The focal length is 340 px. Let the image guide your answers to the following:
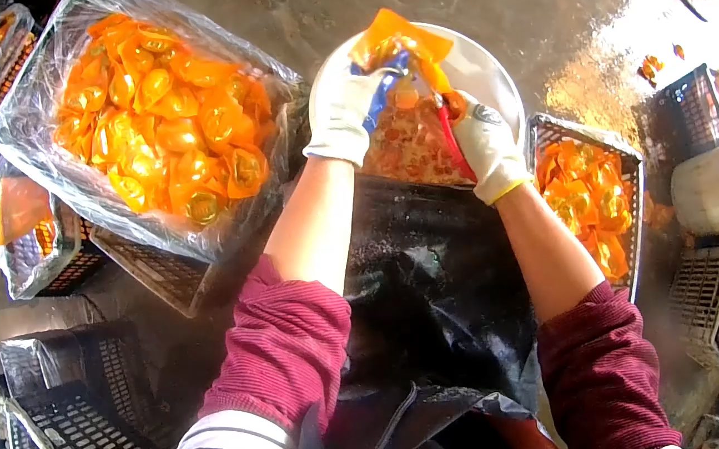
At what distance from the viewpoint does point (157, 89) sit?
44.8 centimetres

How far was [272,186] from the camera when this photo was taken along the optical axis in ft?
1.63

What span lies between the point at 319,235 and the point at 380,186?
9.4cm

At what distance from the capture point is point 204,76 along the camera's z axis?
18.05 inches

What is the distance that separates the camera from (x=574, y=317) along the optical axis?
0.23 m

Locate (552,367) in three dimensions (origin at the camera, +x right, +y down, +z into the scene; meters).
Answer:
(0.162, 0.117, 0.235)

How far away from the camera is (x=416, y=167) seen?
66.7 centimetres

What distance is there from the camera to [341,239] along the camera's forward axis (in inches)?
12.60

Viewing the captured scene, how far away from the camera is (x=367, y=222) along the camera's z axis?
0.35 m

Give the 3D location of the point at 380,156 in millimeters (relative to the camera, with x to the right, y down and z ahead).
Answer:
(42, -136, 676)

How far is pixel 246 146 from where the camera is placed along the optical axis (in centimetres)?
49.4

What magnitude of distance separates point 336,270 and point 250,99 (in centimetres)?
36.7

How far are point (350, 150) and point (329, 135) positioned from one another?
27 mm

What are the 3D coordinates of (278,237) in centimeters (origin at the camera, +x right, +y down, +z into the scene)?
(-7.1, 1.0, 29.5)

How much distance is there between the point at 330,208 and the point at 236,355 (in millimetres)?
153

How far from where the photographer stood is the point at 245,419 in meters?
0.18
